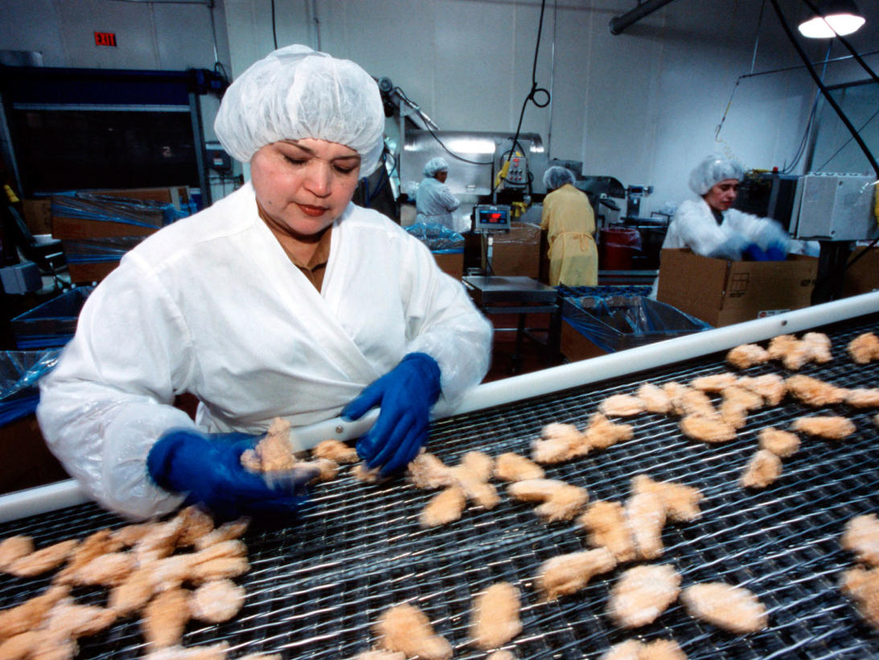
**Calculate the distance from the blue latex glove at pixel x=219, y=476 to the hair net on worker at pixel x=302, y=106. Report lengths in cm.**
Measured in 3D, the distance from the blue latex glove at pixel x=219, y=476 to the hair net on worker at pixel x=302, y=106 is 58.6 centimetres.

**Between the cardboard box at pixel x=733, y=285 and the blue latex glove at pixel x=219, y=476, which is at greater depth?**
Of the cardboard box at pixel x=733, y=285 and the blue latex glove at pixel x=219, y=476, the more distant from the viewpoint is the cardboard box.

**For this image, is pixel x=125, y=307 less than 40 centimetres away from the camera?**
nope

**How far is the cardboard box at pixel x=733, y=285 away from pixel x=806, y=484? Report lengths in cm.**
A string stretched from the cardboard box at pixel x=733, y=285 to pixel x=806, y=484 would measure 126.9 centimetres.

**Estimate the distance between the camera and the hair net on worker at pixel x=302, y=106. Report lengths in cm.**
Measured from the camera, the hair net on worker at pixel x=302, y=106 is 95.9 centimetres away.

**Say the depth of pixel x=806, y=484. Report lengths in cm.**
In camera coordinates, pixel x=806, y=484 has a depth of 75.5 centimetres.

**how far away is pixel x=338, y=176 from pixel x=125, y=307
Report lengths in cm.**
The vector from pixel x=125, y=307 to pixel x=338, y=176 has a length of 37.9 centimetres.

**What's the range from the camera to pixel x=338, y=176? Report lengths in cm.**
The estimated depth of pixel x=338, y=176 from the camera is 99.3 centimetres.

